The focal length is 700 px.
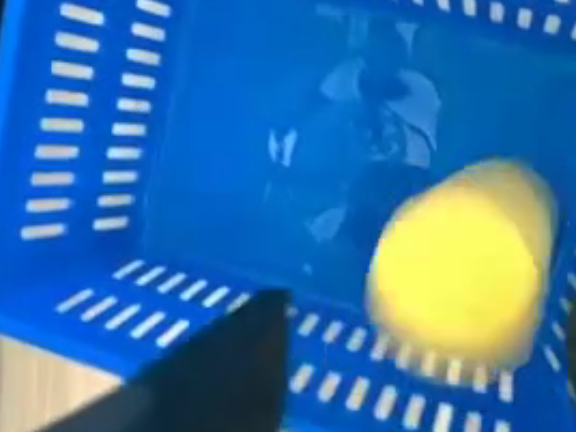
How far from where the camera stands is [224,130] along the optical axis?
20.3 centimetres

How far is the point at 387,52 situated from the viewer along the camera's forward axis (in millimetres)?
183

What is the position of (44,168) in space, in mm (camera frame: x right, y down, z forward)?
(-61, -12, 184)

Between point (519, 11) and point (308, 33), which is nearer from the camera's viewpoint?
point (519, 11)

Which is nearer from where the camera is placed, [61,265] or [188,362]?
[188,362]

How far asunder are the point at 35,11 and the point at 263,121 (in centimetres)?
6.4

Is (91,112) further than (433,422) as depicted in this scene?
Yes

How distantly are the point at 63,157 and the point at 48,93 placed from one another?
0.018 metres

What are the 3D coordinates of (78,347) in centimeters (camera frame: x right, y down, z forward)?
(-4.9, 3.1, 17.2)

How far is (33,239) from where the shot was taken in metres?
0.186

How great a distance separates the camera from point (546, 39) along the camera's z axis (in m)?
0.166

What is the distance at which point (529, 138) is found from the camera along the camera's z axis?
17.3 centimetres

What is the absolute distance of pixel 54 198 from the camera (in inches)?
7.43

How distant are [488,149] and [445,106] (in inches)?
0.63

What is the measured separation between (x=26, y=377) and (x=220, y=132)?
0.108 metres

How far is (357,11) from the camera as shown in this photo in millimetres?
186

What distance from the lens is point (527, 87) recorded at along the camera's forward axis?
17.2cm

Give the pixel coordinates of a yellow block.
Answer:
[458,258]
